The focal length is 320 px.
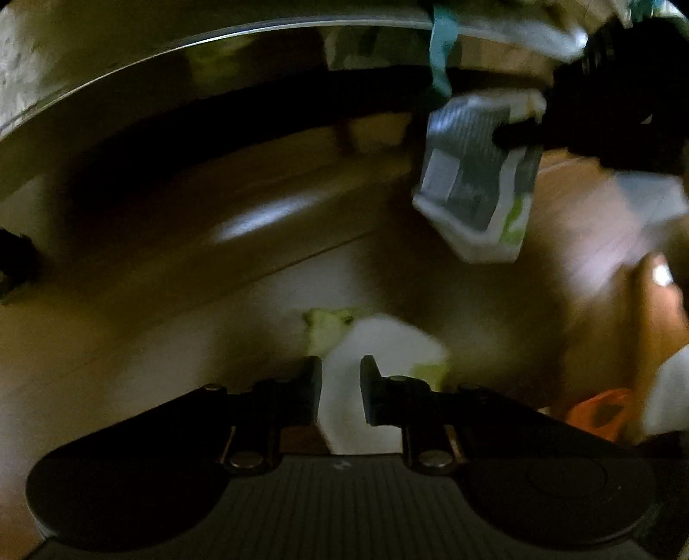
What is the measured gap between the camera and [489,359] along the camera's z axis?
199 mm

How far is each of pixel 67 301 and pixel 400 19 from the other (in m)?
0.221

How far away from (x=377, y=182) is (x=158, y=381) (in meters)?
0.173

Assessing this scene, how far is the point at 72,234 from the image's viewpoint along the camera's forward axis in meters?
0.138

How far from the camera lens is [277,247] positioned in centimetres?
17.2

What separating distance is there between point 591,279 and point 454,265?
0.185 m

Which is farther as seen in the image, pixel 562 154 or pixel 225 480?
pixel 562 154

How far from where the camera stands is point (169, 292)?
152 mm

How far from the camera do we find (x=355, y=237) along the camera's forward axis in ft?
0.609

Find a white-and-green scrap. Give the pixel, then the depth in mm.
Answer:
(379,340), 176 mm

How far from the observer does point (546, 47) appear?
153mm

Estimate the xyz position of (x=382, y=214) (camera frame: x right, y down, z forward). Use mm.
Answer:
(25, -44, 193)

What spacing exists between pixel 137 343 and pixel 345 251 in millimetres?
126

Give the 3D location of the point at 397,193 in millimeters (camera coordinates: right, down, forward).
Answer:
(36, -59, 198)

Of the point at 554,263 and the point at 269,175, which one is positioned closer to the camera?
the point at 269,175

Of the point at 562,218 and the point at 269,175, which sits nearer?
the point at 269,175

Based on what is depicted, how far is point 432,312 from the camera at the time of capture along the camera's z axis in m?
0.192

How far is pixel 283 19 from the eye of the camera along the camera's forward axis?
89mm
